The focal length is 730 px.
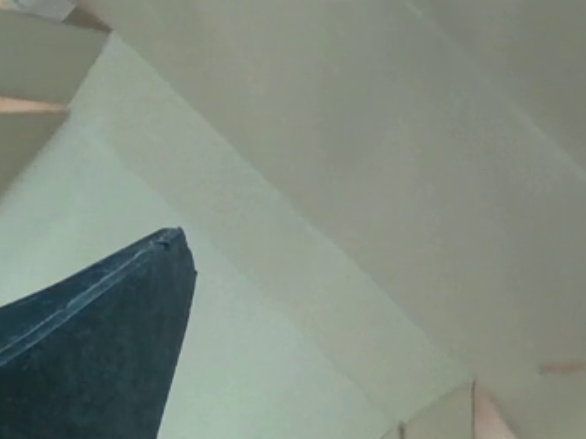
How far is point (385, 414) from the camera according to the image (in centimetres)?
45.8

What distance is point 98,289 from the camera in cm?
11.5

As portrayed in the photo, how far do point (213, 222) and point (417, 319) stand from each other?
0.509ft

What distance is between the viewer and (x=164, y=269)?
140 millimetres

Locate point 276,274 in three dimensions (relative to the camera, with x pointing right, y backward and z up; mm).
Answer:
(-9, -483, -35)

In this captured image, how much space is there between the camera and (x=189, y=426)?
48.5 cm

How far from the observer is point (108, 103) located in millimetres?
522

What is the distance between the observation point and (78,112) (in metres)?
0.531

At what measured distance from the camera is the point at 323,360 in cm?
47.1

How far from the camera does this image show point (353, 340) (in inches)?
18.36

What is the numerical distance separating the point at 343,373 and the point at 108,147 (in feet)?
0.732

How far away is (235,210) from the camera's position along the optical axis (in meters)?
0.493

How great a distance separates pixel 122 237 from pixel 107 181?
0.041 metres

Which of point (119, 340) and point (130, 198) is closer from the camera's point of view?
point (119, 340)

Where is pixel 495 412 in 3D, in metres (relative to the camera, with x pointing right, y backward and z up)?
(0.125, -0.440, -0.118)

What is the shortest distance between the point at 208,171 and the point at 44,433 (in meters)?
0.405

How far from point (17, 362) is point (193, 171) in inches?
16.31

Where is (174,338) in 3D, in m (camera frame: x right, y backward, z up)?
(-0.022, -0.149, -0.023)

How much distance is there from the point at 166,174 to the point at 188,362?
125 mm
